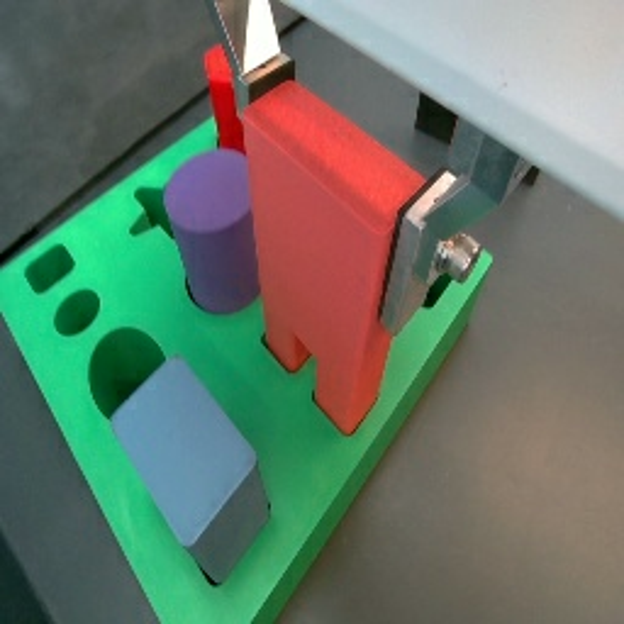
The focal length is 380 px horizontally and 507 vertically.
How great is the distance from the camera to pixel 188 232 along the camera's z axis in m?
0.187

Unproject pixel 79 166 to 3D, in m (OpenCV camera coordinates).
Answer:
(-0.210, -0.103, 0.352)

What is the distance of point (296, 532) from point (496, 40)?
153mm

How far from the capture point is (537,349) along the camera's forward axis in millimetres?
263

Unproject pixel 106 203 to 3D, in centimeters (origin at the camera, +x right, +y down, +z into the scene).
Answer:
(-14.3, -6.0, 27.2)

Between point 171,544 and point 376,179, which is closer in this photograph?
point 376,179

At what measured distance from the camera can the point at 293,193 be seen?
130 mm

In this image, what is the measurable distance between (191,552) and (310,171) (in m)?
0.100

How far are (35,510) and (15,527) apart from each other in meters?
0.011

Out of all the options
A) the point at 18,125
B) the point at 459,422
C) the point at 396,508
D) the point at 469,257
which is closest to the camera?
the point at 469,257

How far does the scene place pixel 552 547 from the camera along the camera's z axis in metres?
0.206

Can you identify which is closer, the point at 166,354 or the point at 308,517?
the point at 308,517

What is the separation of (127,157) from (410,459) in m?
0.338

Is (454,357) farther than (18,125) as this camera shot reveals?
No

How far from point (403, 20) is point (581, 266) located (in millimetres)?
302

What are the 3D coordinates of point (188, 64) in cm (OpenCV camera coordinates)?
(-12.6, -20.4, 41.1)

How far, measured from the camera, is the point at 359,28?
76mm

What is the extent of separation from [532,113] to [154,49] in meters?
0.424

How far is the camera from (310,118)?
0.434 feet

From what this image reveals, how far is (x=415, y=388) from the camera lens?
21.6cm

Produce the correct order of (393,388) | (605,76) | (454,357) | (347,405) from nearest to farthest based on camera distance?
(605,76), (347,405), (393,388), (454,357)

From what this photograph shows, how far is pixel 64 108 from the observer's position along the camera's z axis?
13.60 inches

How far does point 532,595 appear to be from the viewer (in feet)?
0.642
